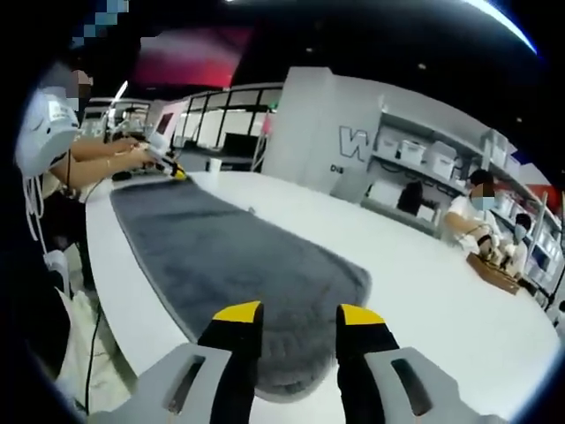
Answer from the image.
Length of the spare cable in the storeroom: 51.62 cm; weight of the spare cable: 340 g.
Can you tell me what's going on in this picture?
A gripper with yellow-tipped fingers is over a dark grey cloth on a white table, with people working nearby and storage shelves in the background.

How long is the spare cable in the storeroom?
The spare cable is 51.62 cm long.

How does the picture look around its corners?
The corners are dark and the view is curved, like a fisheye lens.

Answer this for the image: pixel (333, 177) closer to the camera than the dark grey towel at (238, 266)?
No

Compute the depth difference, pixel (372, 109) minus pixel (273, 253). Give it in meters.
1.96 m

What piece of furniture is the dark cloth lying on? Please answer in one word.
Table

